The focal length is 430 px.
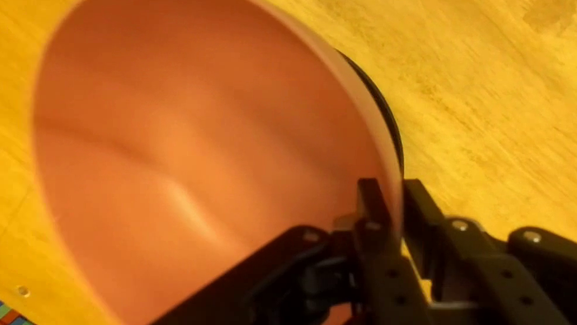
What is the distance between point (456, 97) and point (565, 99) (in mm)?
76

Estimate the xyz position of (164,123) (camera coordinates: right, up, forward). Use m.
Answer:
(-0.065, 0.020, 0.230)

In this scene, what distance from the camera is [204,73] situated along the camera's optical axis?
211 mm

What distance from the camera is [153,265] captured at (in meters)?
0.23

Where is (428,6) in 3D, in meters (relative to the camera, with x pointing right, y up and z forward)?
(0.097, 0.108, 0.294)

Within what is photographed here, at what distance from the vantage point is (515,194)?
323 mm

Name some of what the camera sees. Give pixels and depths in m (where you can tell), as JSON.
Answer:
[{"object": "pink bowl", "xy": [197, 108], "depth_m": 0.225}, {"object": "black bowl", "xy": [386, 110]}]

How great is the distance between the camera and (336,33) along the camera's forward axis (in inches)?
12.13

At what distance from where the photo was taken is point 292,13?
30.8 cm

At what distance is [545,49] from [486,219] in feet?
0.43

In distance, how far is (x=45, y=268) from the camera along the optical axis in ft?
1.30

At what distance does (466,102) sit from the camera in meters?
0.31

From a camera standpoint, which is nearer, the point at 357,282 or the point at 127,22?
the point at 357,282

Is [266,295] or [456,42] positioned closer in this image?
[266,295]

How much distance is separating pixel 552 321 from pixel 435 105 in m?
0.25

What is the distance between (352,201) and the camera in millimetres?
205

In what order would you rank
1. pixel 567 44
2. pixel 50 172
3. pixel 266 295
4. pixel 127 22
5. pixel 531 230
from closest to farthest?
pixel 266 295 < pixel 531 230 < pixel 127 22 < pixel 50 172 < pixel 567 44

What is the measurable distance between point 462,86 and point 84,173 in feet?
0.82
